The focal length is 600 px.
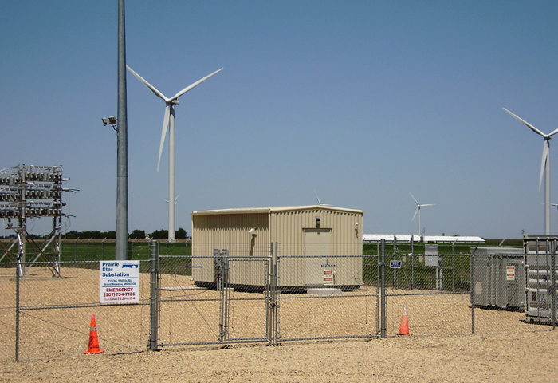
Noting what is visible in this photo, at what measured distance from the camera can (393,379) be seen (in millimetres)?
9062

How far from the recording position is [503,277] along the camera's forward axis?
1750 cm

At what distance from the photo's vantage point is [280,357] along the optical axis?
415 inches

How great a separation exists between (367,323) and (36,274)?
21.9 m

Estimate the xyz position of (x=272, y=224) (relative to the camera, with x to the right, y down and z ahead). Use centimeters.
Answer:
(-23, 112, 2044)

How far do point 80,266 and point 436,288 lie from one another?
84.9 feet

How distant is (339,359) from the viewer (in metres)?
10.3

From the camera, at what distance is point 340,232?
72.4 ft

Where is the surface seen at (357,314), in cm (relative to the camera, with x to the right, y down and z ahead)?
(210, 329, 1611)

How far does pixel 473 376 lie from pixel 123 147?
37.2ft

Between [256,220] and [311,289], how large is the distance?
3022mm

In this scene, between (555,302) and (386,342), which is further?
(555,302)

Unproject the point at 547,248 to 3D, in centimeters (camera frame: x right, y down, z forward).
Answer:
(666, 141, 1495)

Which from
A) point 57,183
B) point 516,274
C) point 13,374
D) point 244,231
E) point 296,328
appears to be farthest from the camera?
point 57,183

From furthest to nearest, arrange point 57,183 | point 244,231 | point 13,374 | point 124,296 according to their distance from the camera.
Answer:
point 57,183, point 244,231, point 124,296, point 13,374

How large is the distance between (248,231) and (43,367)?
470 inches

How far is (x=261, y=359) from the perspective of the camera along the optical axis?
33.9 feet

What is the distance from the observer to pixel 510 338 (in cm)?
1257

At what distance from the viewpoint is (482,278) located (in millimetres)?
18141

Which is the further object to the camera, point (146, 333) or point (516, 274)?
point (516, 274)

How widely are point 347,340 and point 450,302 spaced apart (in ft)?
27.6

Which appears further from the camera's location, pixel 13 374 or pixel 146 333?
pixel 146 333

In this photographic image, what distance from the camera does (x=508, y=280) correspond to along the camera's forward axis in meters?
17.4
